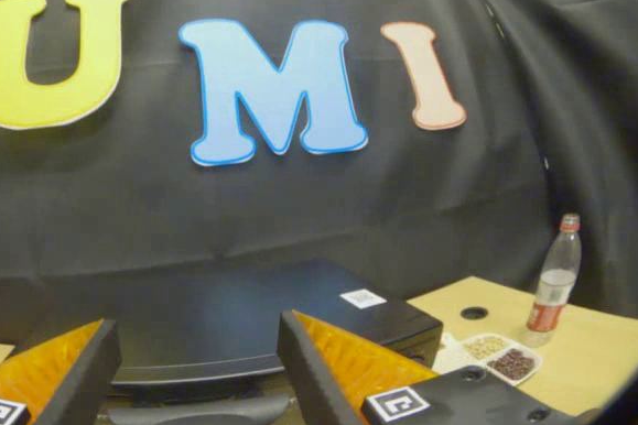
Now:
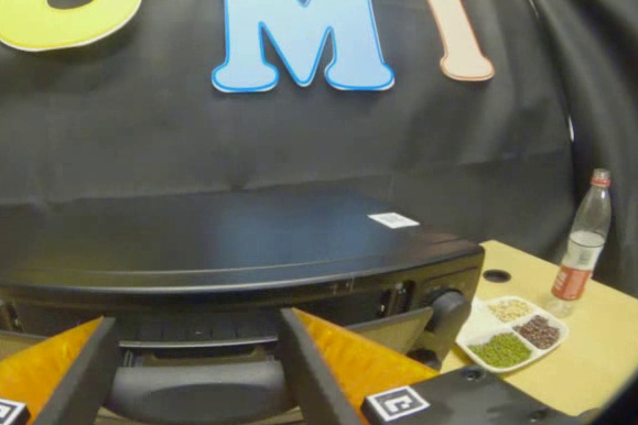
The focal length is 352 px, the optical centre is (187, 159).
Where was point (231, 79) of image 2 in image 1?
[210, 153]
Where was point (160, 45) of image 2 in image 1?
[140, 119]
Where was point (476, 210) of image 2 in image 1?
[452, 252]
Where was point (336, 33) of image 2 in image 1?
[311, 97]
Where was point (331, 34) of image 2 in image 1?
[305, 98]
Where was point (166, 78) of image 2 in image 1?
[147, 153]
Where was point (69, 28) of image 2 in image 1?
[50, 105]
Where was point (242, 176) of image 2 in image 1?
[225, 244]
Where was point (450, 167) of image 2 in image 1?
[425, 215]
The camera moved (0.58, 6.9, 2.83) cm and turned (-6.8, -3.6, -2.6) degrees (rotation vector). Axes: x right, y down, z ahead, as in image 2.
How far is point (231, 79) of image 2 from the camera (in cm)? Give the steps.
In image 1: (210, 153)
Lens distortion: too large to triangulate
Depth ≈ 58.8 cm
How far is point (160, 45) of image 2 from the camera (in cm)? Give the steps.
In image 1: (140, 119)
Lens distortion: too large to triangulate
Depth ≈ 58.3 cm
